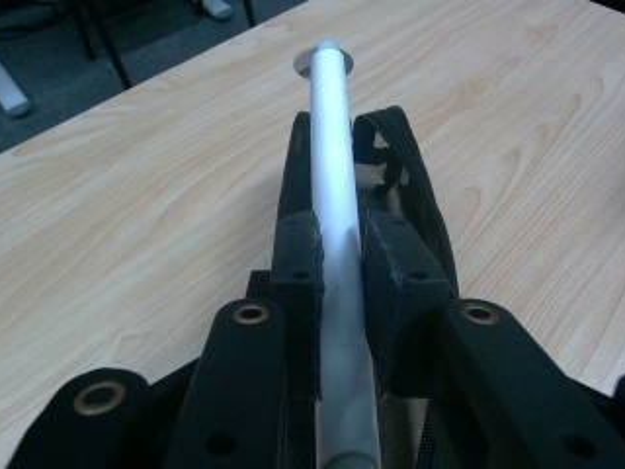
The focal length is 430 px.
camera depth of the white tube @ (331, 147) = 13.6 cm.
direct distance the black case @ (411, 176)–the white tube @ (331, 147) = 7.2 cm.
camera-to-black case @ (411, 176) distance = 19.6 cm.
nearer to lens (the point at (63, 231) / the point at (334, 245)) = The point at (334, 245).
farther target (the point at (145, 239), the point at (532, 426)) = The point at (145, 239).
